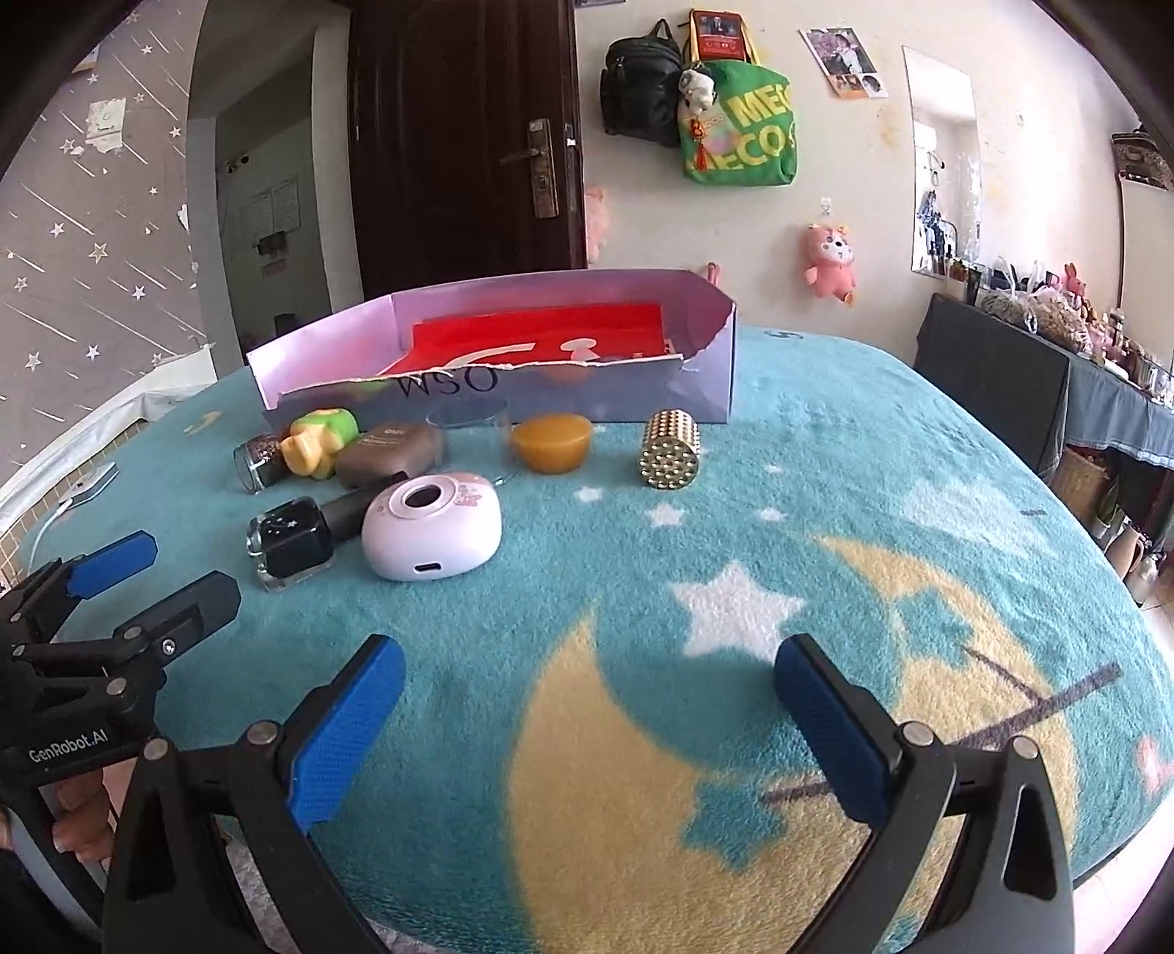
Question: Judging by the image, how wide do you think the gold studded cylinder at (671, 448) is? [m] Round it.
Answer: 0.02

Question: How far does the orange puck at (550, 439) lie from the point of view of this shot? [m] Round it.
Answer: 0.19

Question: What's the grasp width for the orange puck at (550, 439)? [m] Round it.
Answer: 0.04

